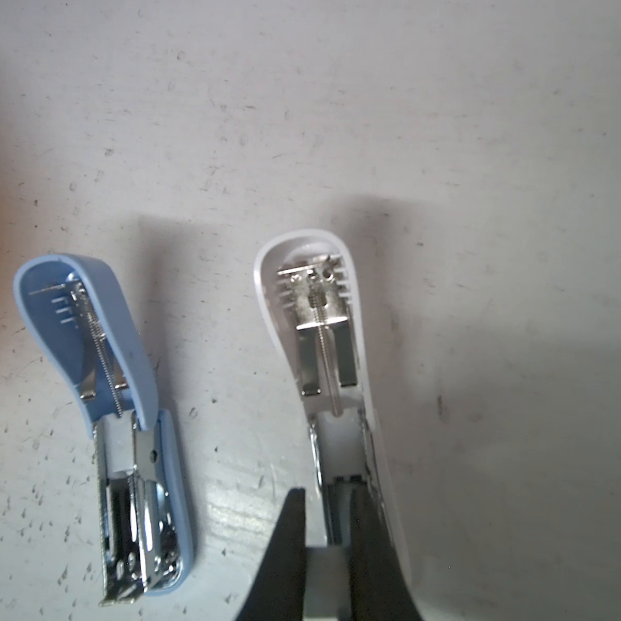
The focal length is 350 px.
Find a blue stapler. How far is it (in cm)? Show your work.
Position in the image: (138, 520)
Edges: (64, 254), (160, 593)
Span in pixels = sqrt((160 - 64)^2 + (593 - 254)^2) = 352 px
True span ≈ 10.9 cm
Depth = focal length * true span / span in pixels = 350 * 10.9 / 352 = 10.8 cm
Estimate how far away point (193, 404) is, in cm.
13.2
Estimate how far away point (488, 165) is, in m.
0.122
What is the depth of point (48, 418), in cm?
14.3
